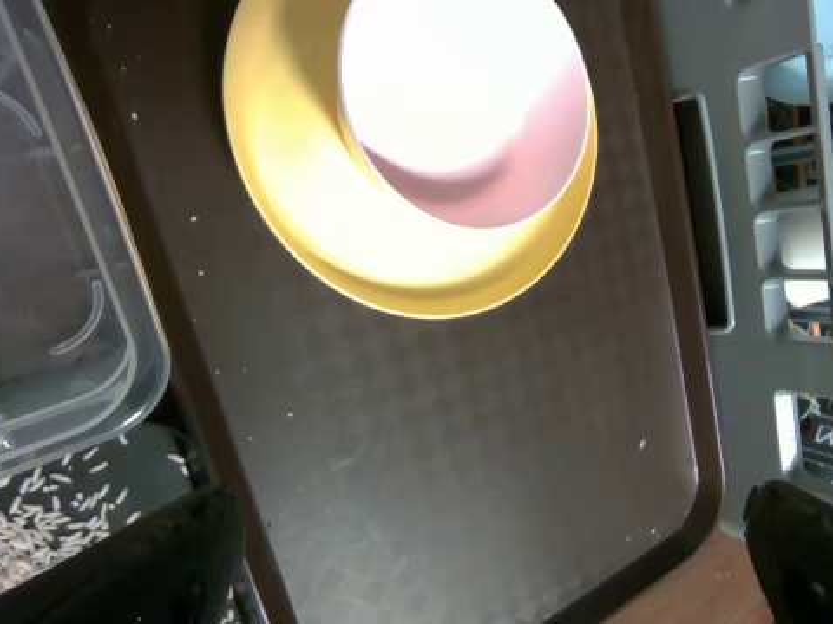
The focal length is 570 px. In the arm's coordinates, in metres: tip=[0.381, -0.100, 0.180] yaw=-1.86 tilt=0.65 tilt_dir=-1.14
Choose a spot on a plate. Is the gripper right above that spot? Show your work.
Plate: pixel (424, 267)
Where the gripper would land: (284, 368)
Offset right in the picture ≈ 0.066 m
Offset up in the picture ≈ 0.048 m
Picture right, in the arm's axes = (cos(yaw), sin(yaw)) = (cos(-1.86), sin(-1.86)) = (-0.285, -0.958)
Picture up, in the arm's axes = (-sin(yaw), cos(yaw)) = (0.958, -0.285)
Move = offset right × picture right + offset up × picture up = 0.066 × (-0.285, -0.958) + 0.048 × (0.958, -0.285) = (0.027, -0.077) m
Goal = tip + move = (0.381, -0.100) + (0.027, -0.077) = (0.408, -0.177) m
Length of the move = √(0.027² + (-0.077)²) = 0.082 m
Lined up (within 0.02 m)? 0.082 ≥ 0.02, so no
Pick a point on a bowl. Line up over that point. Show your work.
Bowl: pixel (465, 101)
Where the gripper would land: (284, 368)
Offset right in the picture ≈ 0.086 m
Offset up in the picture ≈ 0.133 m
Picture right, in the arm's axes = (cos(yaw), sin(yaw)) = (cos(-1.86), sin(-1.86)) = (-0.285, -0.958)
Picture up, in the arm's axes = (-sin(yaw), cos(yaw)) = (0.958, -0.285)
Move = offset right × picture right + offset up × picture up = 0.086 × (-0.285, -0.958) + 0.133 × (0.958, -0.285) = (0.103, -0.120) m
Goal = tip + move = (0.381, -0.100) + (0.103, -0.120) = (0.484, -0.220) m
Length of the move = √(0.103² + (-0.120)²) = 0.158 m
Lined up before moving (within 0.02 m)? 0.158 ≥ 0.02, so no
